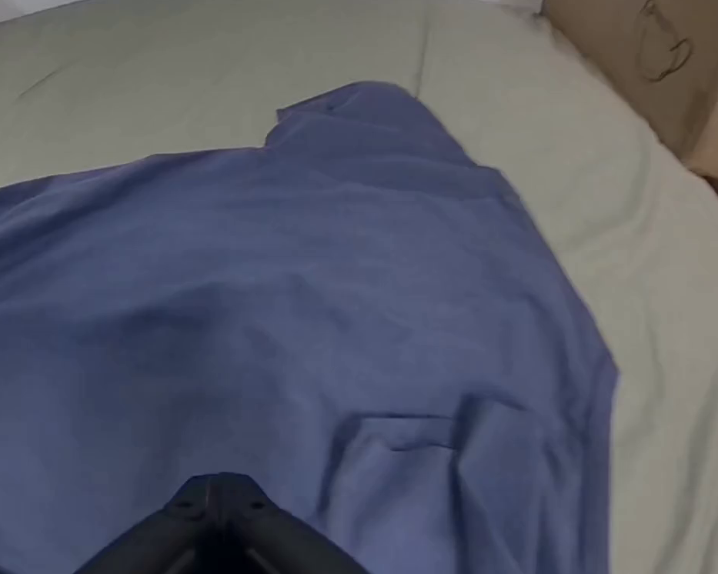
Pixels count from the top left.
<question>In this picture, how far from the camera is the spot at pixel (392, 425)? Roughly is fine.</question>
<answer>Its depth is about 21 cm.</answer>
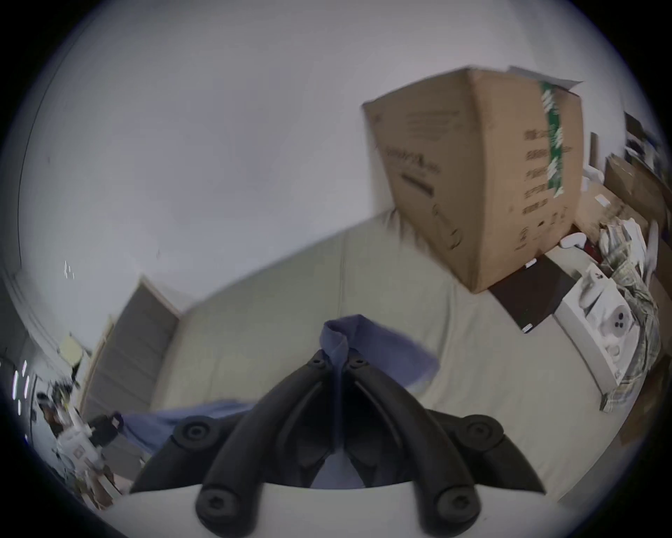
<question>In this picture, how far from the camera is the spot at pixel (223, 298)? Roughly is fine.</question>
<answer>Its depth is about 94 cm.</answer>
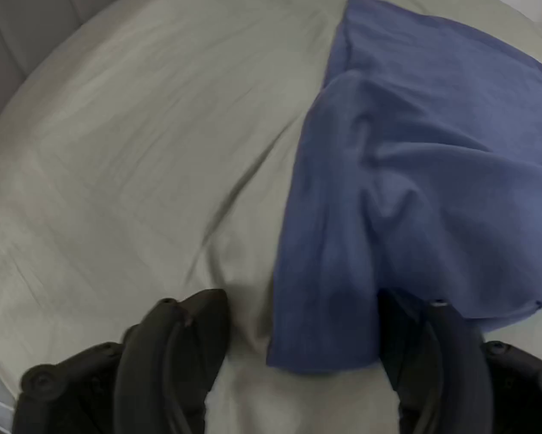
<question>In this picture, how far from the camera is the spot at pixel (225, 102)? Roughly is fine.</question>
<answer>Its depth is about 14 cm.</answer>
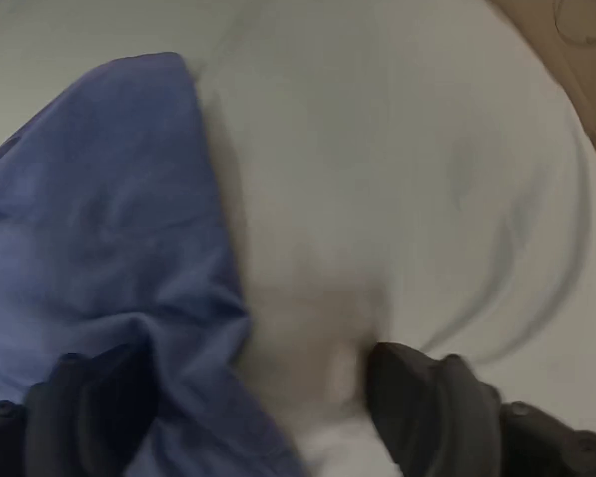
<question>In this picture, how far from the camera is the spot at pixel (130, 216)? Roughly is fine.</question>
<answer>Its depth is about 11 cm.</answer>
